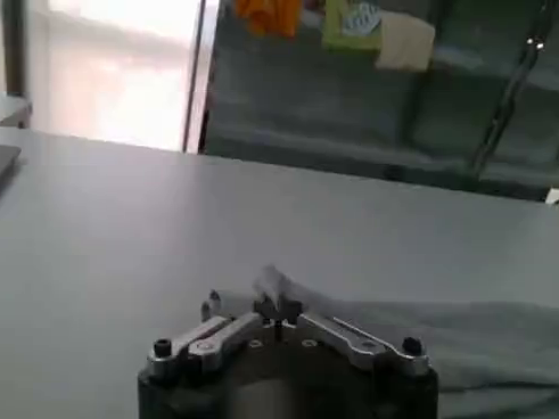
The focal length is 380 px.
need distance pixel (409, 192) to pixel (124, 72)
(in m) Answer: Between pixel (409, 192) and pixel (124, 72), the distance is 1.34m.
Are the camera and pixel (285, 152) separated by more than 4m? Yes or no? Answer: No
Please report the distance between the lens and pixel (15, 333). (in m) Answer: The camera is separated from pixel (15, 333) by 0.21m.
I need the depth offset of pixel (334, 137) relative to pixel (409, 192), please. (in m) Answer: In this image, pixel (334, 137) is behind pixel (409, 192) by roughly 0.65m.
How far back from the lens is pixel (179, 29) in m? Answer: Pixel (179, 29) sits 1.51m from the camera.
What's the straight distance from pixel (15, 333) over to pixel (285, 152) in m? Answer: As the crow flies, pixel (15, 333) to pixel (285, 152) is 1.41m.
Estimate the real-world distance between pixel (128, 93) and pixel (179, 29). (in m) Answer: Measured point to point, pixel (128, 93) and pixel (179, 29) are 0.35m apart.
